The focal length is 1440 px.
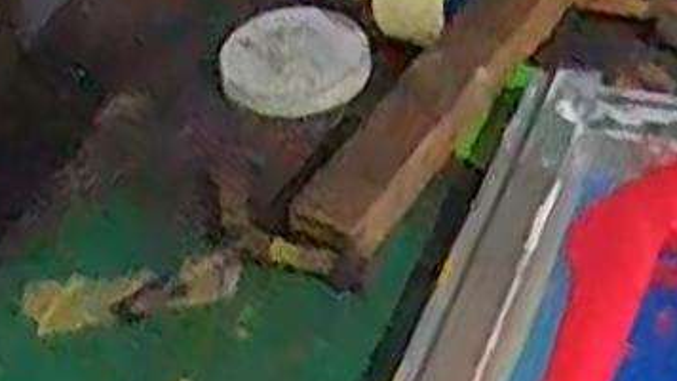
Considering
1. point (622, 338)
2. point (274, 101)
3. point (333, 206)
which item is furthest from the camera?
point (274, 101)

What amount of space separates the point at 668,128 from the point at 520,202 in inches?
4.06

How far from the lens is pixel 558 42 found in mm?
887

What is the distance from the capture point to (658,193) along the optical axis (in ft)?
2.553

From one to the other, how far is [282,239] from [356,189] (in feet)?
0.183

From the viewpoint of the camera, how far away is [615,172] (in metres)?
0.792

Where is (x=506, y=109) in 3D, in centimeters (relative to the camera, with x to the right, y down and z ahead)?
(9.8, -4.7, 84.3)

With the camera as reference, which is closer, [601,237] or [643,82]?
[601,237]

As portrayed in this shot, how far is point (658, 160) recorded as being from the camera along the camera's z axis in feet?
2.613

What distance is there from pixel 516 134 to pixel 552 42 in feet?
0.301

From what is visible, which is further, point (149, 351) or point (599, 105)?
point (599, 105)

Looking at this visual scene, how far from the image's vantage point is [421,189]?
804 mm

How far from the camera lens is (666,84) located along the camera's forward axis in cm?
85.8

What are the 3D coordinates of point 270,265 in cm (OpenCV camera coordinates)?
(-3.6, 4.0, 77.4)

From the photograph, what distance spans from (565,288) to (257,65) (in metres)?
0.269

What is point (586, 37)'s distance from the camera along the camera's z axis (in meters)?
0.891

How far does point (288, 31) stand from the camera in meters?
0.941

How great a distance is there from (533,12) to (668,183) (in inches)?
6.64

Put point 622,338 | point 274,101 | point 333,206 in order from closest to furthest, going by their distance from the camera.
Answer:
point 622,338 → point 333,206 → point 274,101

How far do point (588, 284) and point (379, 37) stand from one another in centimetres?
26.2

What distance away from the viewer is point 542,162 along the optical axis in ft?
2.622

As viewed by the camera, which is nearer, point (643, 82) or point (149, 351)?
point (149, 351)

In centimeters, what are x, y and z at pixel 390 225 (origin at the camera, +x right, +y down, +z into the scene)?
(2.9, 1.9, 78.8)
